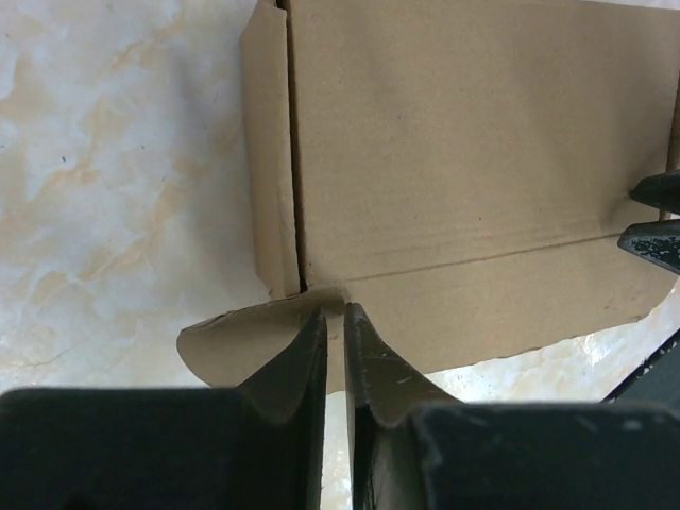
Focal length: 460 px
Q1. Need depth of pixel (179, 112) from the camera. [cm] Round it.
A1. Approx. 17 centimetres

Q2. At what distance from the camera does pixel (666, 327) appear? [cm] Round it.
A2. Approx. 31 centimetres

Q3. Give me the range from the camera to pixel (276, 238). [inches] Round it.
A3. Approx. 6 inches

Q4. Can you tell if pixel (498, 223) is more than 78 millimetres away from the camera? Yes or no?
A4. Yes

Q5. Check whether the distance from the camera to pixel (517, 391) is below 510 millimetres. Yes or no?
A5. Yes

